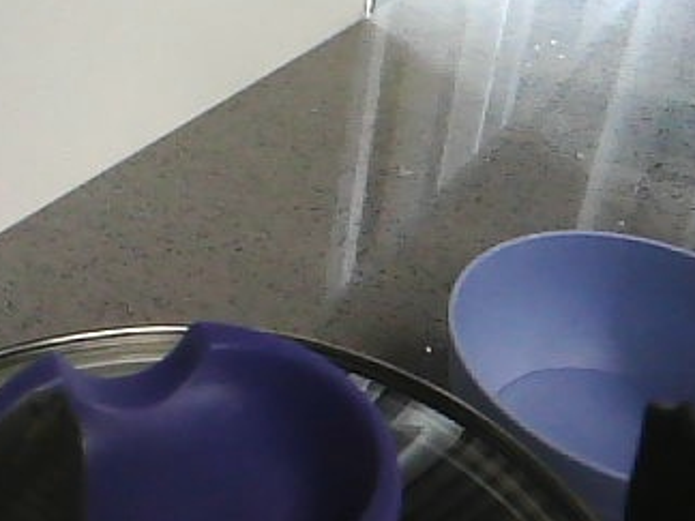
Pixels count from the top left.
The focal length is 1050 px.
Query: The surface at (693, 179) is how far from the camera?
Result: Approx. 25.6 inches
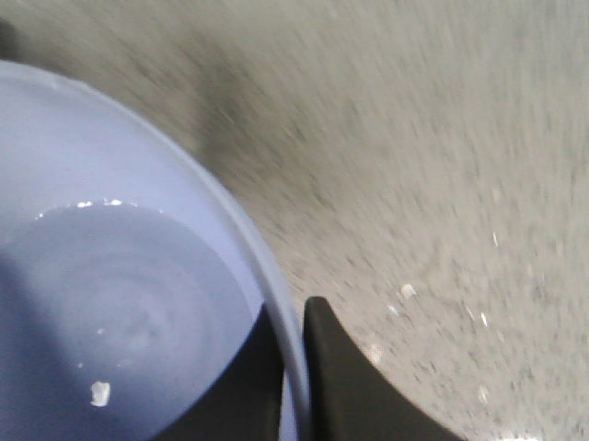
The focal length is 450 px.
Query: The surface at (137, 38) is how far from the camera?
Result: Approx. 10.2 inches
